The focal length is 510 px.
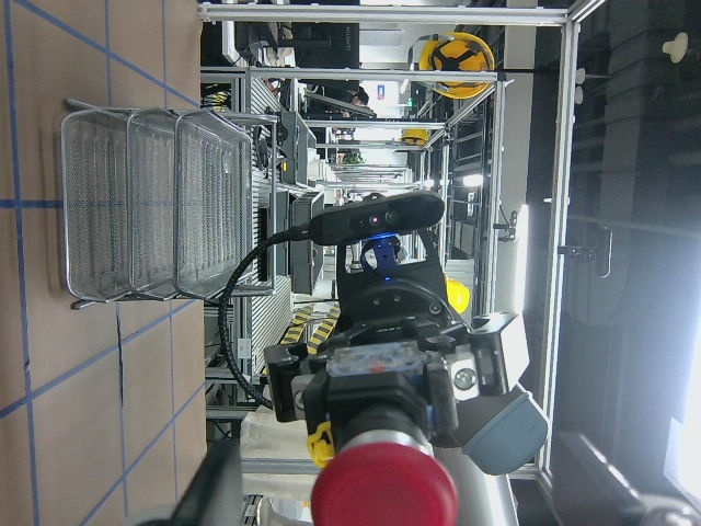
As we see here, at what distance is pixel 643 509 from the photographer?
4.10 inches

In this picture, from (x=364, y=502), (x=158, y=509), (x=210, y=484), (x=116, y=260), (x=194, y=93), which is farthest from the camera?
(x=194, y=93)

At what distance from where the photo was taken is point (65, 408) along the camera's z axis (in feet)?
2.300

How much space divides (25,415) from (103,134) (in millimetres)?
395

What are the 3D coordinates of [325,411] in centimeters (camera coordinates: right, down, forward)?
(-1.3, 5.9, 20.3)

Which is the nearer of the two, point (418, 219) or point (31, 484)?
point (418, 219)

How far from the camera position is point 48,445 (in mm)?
663

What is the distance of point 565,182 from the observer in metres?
1.256

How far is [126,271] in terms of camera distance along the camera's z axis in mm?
754

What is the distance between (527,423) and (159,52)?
3.178 ft

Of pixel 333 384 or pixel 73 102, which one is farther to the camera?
pixel 73 102

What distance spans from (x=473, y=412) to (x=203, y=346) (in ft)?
3.312

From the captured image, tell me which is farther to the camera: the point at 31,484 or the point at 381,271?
the point at 31,484

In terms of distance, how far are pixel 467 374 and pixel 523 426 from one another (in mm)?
224

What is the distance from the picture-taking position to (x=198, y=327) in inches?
50.21

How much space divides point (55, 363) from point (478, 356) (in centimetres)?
64.0

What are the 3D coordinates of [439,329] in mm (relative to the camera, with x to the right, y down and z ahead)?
(41, 34, 260)

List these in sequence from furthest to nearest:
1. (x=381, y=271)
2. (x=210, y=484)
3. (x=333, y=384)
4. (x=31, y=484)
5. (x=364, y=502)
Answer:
(x=31, y=484), (x=381, y=271), (x=333, y=384), (x=364, y=502), (x=210, y=484)

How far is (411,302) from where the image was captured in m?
0.281

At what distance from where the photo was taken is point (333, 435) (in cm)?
19.6

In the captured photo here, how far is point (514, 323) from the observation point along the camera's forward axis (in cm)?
25.0

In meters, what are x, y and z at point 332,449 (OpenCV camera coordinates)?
(-0.011, 0.074, 0.202)

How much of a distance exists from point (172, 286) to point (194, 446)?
65.4 centimetres
